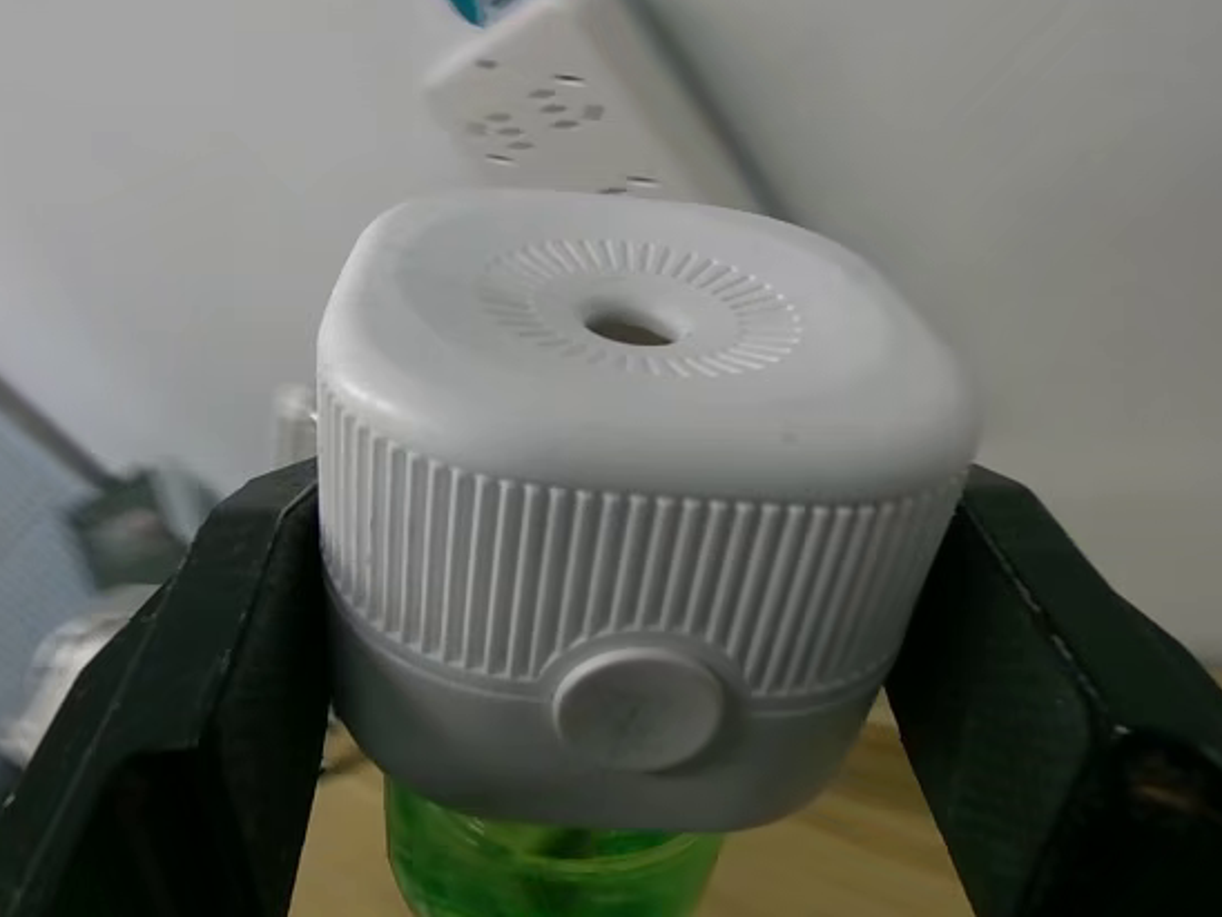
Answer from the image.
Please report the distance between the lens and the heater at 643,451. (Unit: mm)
About 61 millimeters from the camera.
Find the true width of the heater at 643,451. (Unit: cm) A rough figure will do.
Somewhere near 5 centimeters.
